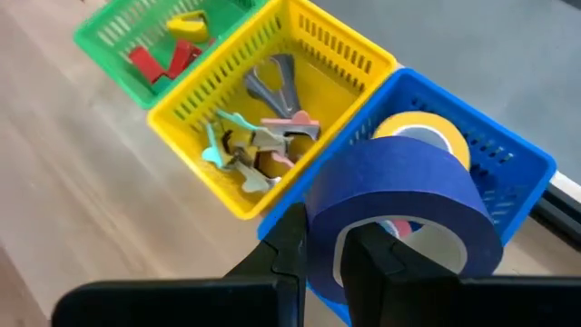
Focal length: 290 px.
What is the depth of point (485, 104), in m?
0.80
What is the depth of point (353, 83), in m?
0.25
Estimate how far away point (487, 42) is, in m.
0.86
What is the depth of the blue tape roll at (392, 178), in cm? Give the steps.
Physical size ≈ 4.5 cm
Edge pixels: (309, 231), (480, 197)
Size in the image = √((480 − 309)² + (231 − 197)²) = 174 px
Distance = focal length × physical size / size in the image = 290 × 4.5 / 174 = 7.5 cm
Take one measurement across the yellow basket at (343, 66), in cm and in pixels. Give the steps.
Physical size ≈ 15.0 cm
Edge pixels: (196, 173), (344, 24)
Size in the image = √((344 − 196)² + (173 − 24)²) = 210 px
